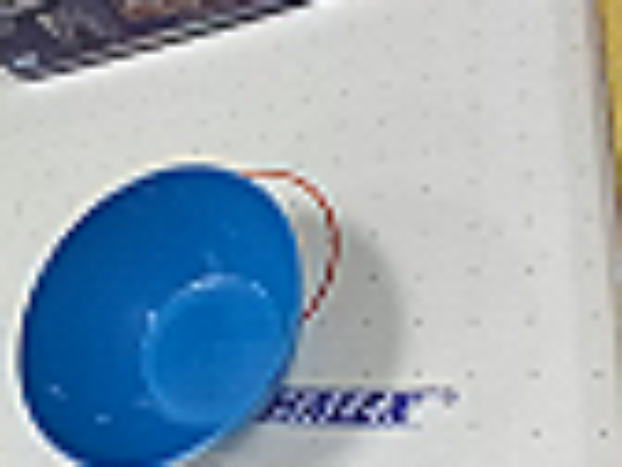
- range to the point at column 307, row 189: 37.8 cm
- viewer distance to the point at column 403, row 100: 38.0 cm
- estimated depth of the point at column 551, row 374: 28.3 cm
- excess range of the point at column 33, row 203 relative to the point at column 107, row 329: 10.5 cm
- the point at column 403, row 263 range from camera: 33.4 cm
